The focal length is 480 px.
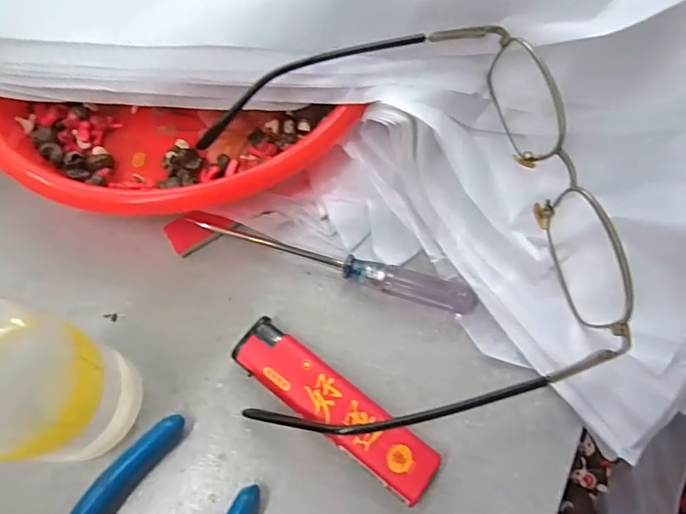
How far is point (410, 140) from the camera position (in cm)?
18.2

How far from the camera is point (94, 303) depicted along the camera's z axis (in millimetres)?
190

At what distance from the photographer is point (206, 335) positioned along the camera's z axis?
185 millimetres

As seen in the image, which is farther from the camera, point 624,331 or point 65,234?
point 65,234

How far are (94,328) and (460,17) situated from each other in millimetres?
191

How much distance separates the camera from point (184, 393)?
17.6 cm

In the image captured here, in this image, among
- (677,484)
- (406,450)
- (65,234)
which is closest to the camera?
(406,450)

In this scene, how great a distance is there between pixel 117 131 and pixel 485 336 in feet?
0.60

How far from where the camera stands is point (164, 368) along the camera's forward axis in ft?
0.59

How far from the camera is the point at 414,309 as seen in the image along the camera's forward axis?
7.42 inches

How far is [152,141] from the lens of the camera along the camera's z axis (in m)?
0.21

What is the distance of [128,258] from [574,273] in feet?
0.60

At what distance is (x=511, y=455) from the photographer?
0.17 meters

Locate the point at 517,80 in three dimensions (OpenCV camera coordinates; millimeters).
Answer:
(76, -77, 200)

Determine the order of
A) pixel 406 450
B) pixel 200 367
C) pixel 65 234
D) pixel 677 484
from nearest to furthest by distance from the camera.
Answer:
pixel 406 450, pixel 200 367, pixel 65 234, pixel 677 484

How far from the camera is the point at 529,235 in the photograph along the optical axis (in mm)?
194

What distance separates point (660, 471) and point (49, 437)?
0.40 metres

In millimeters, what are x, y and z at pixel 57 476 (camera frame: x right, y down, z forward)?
(-95, 73, 165)

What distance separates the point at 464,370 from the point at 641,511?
0.885 feet

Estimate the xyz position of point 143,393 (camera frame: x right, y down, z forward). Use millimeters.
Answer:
(-71, 48, 174)

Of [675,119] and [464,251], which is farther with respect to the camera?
[675,119]

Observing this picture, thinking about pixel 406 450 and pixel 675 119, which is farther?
pixel 675 119

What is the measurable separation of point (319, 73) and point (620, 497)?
1.189ft
